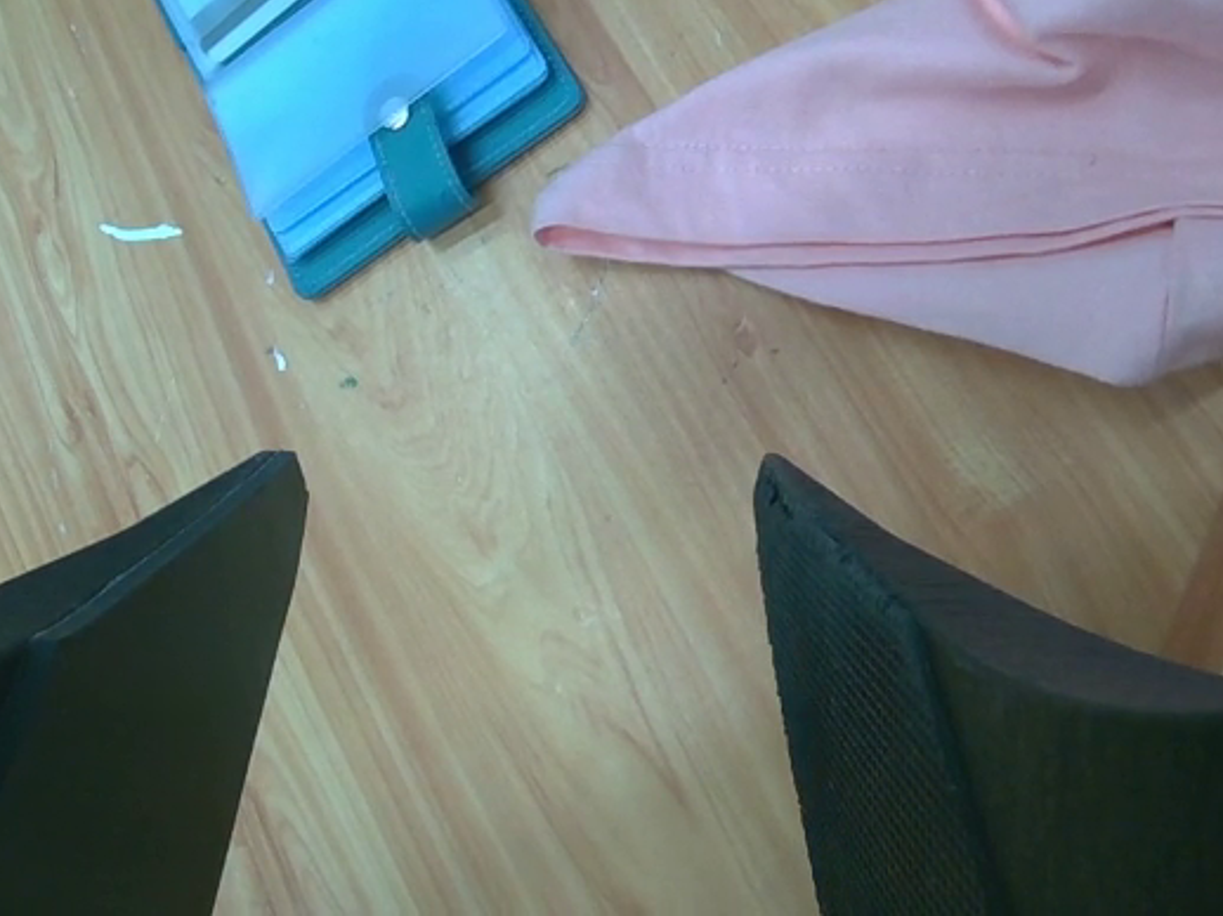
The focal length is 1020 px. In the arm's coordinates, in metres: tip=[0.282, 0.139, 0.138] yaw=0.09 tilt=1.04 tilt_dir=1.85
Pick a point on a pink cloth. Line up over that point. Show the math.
Pink cloth: at (1210, 107)
Where the gripper would land: (676, 483)
Error right in the image ≈ 0.124 m
Error up in the image ≈ 0.083 m
Image right, in the arm's axes = (cos(yaw), sin(yaw)) = (cos(0.09), sin(0.09)) = (0.996, 0.090)
Image up, in the arm's axes = (-sin(yaw), cos(yaw)) = (-0.090, 0.996)
Move = error right × image right + error up × image up = 0.124 × (0.996, 0.090) + 0.083 × (-0.090, 0.996) = (0.116, 0.094) m
Target = tip + move = (0.282, 0.139) + (0.116, 0.094) = (0.398, 0.233) m
Length of the move = √(0.116² + 0.094²) = 0.149 m
Already lined up (within 0.02 m)? 0.149 ≥ 0.02, so no
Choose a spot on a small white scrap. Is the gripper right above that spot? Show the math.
Small white scrap: at (166, 230)
Where the gripper would land: (676, 483)
Error right in the image ≈ -0.167 m
Error up in the image ≈ 0.081 m
Image right, in the arm's axes = (cos(yaw), sin(yaw)) = (cos(0.09), sin(0.09)) = (0.996, 0.090)
Image up, in the arm's axes = (-sin(yaw), cos(yaw)) = (-0.090, 0.996)
Move = error right × image right + error up × image up = -0.167 × (0.996, 0.090) + 0.081 × (-0.090, 0.996) = (-0.174, 0.066) m
Target = tip + move = (0.282, 0.139) + (-0.174, 0.066) = (0.108, 0.205) m
Length of the move = √((-0.174)² + 0.066²) = 0.186 m
Lined up (within 0.02 m)? 0.186 ≥ 0.02, so no
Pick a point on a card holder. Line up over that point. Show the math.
Card holder: at (362, 36)
Where the gripper would land: (676, 483)
Error right in the image ≈ -0.089 m
Error up in the image ≈ 0.129 m
Image right, in the arm's axes = (cos(yaw), sin(yaw)) = (cos(0.09), sin(0.09)) = (0.996, 0.090)
Image up, in the arm's axes = (-sin(yaw), cos(yaw)) = (-0.090, 0.996)
Move = error right × image right + error up × image up = -0.089 × (0.996, 0.090) + 0.129 × (-0.090, 0.996) = (-0.100, 0.120) m
Target = tip + move = (0.282, 0.139) + (-0.100, 0.120) = (0.182, 0.259) m
Length of the move = √((-0.100)² + 0.120²) = 0.156 m
Already lined up (within 0.02 m)? 0.156 ≥ 0.02, so no
